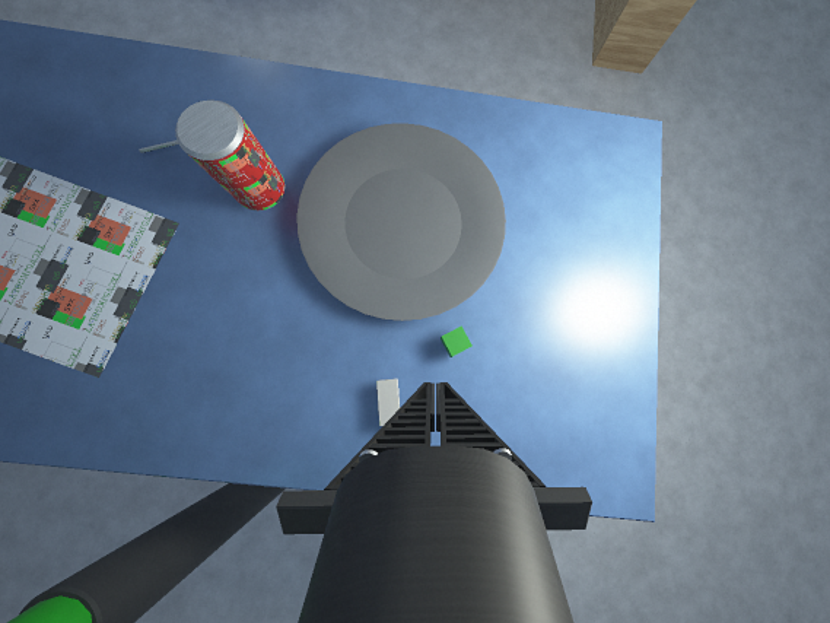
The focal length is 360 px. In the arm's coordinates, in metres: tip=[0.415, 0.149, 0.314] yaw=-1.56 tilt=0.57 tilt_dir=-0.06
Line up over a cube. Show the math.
Cube: pixel (455, 342)
Going straight down, the gripper lands at: (424, 378)
Offset right in the picture ≈ 0.038 m
Offset up in the picture ≈ 0.044 m
Picture right, in the arm's axes = (cos(yaw), sin(yaw)) = (cos(-1.56), sin(-1.56)) = (0.011, -1.000)
Picture up, in the arm's axes = (-sin(yaw), cos(yaw)) = (1.000, 0.011)
Move = offset right × picture right + offset up × picture up = 0.038 × (0.011, -1.000) + 0.044 × (1.000, 0.011) = (0.044, -0.038) m
New position = tip + move = (0.415, 0.149) + (0.044, -0.038) = (0.459, 0.111) m
Length of the move = √(0.044² + (-0.038)²) = 0.058 m
Lined up before the move (within 0.02 m)? 0.058 ≥ 0.02, so no
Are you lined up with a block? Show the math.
Block: pixel (387, 399)
Going straight down, the gripper lands at: (424, 378)
Offset right in the picture ≈ -0.044 m
Offset up in the picture ≈ -0.025 m
Picture right, in the arm's axes = (cos(yaw), sin(yaw)) = (cos(-1.56), sin(-1.56)) = (0.011, -1.000)
Picture up, in the arm's axes = (-sin(yaw), cos(yaw)) = (1.000, 0.011)
Move = offset right × picture right + offset up × picture up = -0.044 × (0.011, -1.000) + (-0.025) × (1.000, 0.011) = (-0.025, 0.044) m
New position = tip + move = (0.415, 0.149) + (-0.025, 0.044) = (0.390, 0.193) m
Length of the move = √((-0.025)² + 0.044²) = 0.051 m
Lined up (within 0.02 m)? 0.051 ≥ 0.02, so no
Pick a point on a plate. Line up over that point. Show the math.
Plate: pixel (401, 222)
Going straight down, the gripper lands at: (424, 378)
Offset right in the picture ≈ -0.030 m
Offset up in the picture ≈ 0.206 m
Picture right, in the arm's axes = (cos(yaw), sin(yaw)) = (cos(-1.56), sin(-1.56)) = (0.011, -1.000)
Picture up, in the arm's axes = (-sin(yaw), cos(yaw)) = (1.000, 0.011)
Move = offset right × picture right + offset up × picture up = -0.030 × (0.011, -1.000) + 0.206 × (1.000, 0.011) = (0.206, 0.032) m
New position = tip + move = (0.415, 0.149) + (0.206, 0.032) = (0.621, 0.181) m
Length of the move = √(0.206² + 0.032²) = 0.208 m
Lined up before the move (within 0.02 m)? 0.208 ≥ 0.02, so no
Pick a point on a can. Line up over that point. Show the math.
Can: pixel (229, 153)
Going straight down, the gripper lands at: (424, 378)
Offset right in the picture ≈ -0.197 m
Offset up in the picture ≈ 0.225 m
Picture right, in the arm's axes = (cos(yaw), sin(yaw)) = (cos(-1.56), sin(-1.56)) = (0.011, -1.000)
Picture up, in the arm's axes = (-sin(yaw), cos(yaw)) = (1.000, 0.011)
Move = offset right × picture right + offset up × picture up = -0.197 × (0.011, -1.000) + 0.225 × (1.000, 0.011) = (0.223, 0.199) m
New position = tip + move = (0.415, 0.149) + (0.223, 0.199) = (0.638, 0.348) m
Length of the move = √(0.223² + 0.199²) = 0.299 m
Lined up before the move (within 0.02 m)? 0.299 ≥ 0.02, so no
